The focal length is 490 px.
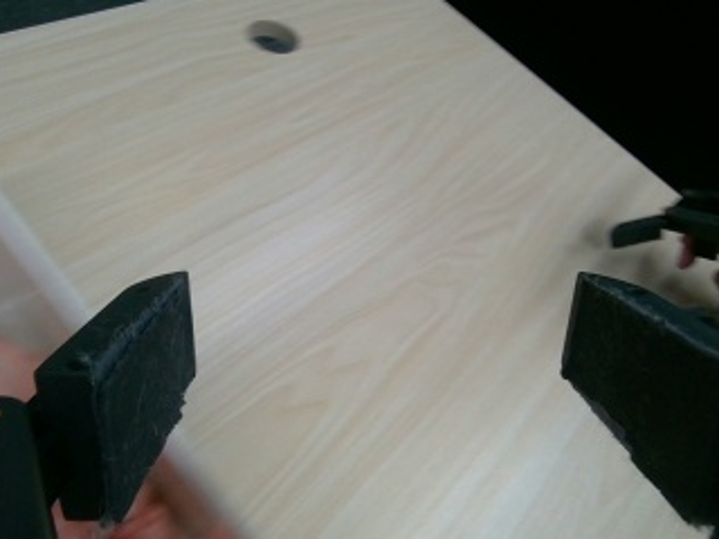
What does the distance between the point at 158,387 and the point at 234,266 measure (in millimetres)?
244

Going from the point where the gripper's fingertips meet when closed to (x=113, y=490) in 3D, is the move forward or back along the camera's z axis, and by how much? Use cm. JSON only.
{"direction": "back", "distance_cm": 4.7}

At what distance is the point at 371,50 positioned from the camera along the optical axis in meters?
0.49

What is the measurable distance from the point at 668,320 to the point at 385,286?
273mm

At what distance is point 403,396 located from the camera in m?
0.31

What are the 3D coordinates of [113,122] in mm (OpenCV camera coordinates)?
(-179, -107, 346)

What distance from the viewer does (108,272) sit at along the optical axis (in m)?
0.29

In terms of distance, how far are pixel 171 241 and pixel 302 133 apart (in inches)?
5.87

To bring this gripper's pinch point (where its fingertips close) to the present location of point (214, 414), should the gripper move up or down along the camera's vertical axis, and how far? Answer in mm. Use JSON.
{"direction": "down", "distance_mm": 73}

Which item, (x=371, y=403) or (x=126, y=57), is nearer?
(x=371, y=403)

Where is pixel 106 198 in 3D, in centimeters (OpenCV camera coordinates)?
(-16.7, -4.7, 31.3)

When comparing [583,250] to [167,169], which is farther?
[583,250]

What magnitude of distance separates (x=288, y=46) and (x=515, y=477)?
1.345ft

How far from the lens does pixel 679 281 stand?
45.8cm

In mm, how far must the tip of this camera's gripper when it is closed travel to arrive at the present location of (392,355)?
214

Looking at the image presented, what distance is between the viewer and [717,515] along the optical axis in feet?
0.23

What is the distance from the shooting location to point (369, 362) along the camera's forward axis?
31.4cm

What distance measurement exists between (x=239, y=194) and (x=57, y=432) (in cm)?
30.0

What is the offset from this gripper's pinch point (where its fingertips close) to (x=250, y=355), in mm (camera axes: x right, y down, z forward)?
(-70, 44, 177)

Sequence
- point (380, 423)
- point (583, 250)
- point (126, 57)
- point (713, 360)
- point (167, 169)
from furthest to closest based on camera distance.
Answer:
point (583, 250) → point (126, 57) → point (167, 169) → point (380, 423) → point (713, 360)

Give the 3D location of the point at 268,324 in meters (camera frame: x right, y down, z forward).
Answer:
(-0.057, 0.035, 0.305)

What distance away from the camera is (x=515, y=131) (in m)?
0.50

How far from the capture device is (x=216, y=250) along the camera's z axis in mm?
320

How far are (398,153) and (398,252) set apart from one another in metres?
0.10

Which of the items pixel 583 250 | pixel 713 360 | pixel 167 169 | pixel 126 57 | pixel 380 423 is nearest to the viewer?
pixel 713 360

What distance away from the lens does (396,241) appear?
14.74 inches
